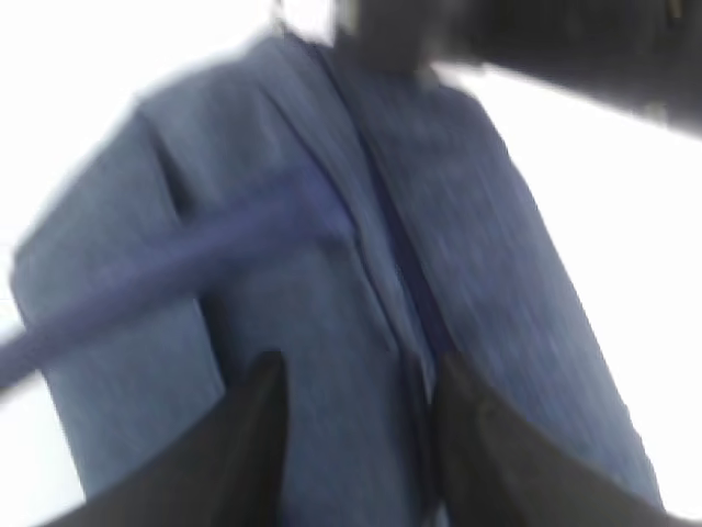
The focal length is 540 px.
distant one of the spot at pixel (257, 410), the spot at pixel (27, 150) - The spot at pixel (27, 150).
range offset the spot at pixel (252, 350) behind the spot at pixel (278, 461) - 1.0 in.
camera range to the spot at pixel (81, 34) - 11.7 in.
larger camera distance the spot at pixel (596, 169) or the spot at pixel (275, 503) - The spot at pixel (596, 169).
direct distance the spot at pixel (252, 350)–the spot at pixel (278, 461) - 1.2 in.
